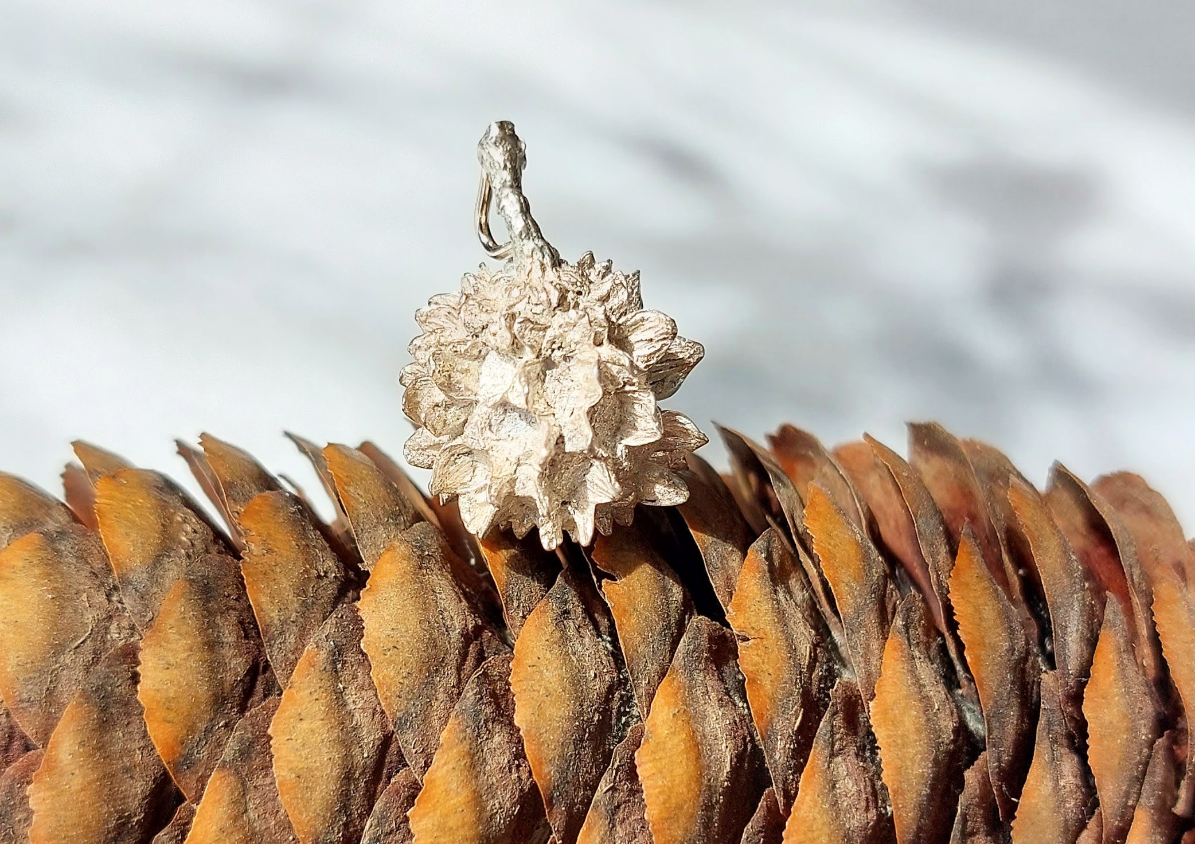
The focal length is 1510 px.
What does the silver charm at 544,383 measure across?
16 millimetres
Distance of the metal jewelry loop at 485,222 from the lens?
91 millimetres
